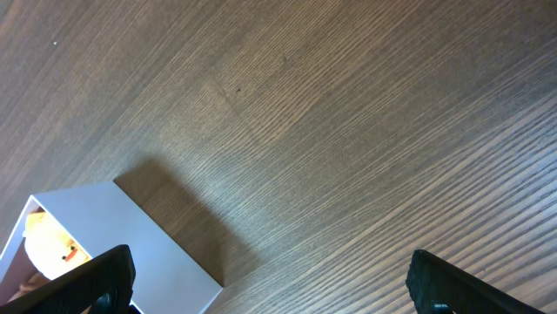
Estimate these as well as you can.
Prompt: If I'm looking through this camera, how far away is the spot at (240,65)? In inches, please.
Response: 11.4 in

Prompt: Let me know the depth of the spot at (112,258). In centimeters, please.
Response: 8.1 cm

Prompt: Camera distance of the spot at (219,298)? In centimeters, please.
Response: 31.5 cm

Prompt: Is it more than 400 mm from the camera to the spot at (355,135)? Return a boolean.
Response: false

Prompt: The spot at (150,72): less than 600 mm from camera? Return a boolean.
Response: true

